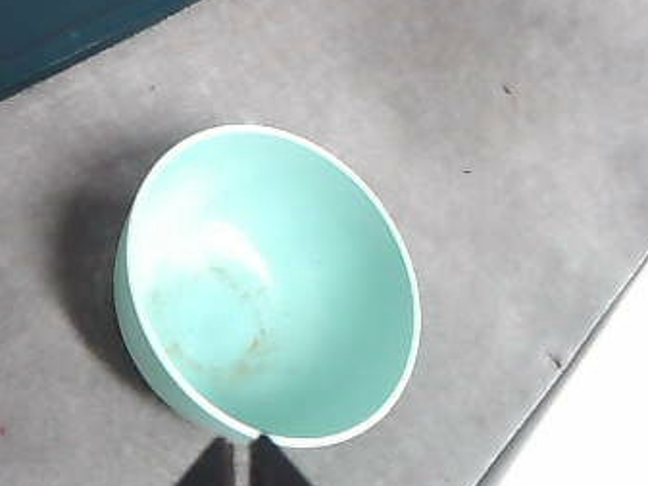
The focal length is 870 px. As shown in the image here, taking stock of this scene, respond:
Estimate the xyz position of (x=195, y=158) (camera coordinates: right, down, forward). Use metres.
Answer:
(-0.049, -0.032, 0.329)

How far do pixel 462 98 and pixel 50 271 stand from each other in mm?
264

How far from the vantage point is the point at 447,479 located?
0.39 metres

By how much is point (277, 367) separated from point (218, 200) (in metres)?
0.07

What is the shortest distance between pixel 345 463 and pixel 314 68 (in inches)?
7.63

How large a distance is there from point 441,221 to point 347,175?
11.0cm

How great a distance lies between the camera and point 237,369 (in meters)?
0.35

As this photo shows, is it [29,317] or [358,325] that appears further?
[358,325]

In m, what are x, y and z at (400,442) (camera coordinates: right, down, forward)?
(0.033, 0.087, 0.382)

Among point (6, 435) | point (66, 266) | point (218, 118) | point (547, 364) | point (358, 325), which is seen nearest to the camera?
point (6, 435)

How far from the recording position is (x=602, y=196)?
0.53m

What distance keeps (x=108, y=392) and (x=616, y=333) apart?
292 mm

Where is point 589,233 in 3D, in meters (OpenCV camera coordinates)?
(0.149, -0.005, 0.510)

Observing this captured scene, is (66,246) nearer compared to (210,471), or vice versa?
(210,471)

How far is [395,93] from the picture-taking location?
46.3 cm

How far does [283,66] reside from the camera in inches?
16.72

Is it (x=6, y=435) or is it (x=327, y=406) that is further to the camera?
(x=327, y=406)

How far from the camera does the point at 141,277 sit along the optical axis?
13.26 inches

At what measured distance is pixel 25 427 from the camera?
0.958 feet

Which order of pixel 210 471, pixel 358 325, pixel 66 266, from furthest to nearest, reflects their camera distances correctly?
pixel 358 325 > pixel 66 266 > pixel 210 471

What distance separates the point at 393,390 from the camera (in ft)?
1.07

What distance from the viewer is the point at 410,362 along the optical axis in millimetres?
334

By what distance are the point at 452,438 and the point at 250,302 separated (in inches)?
4.45
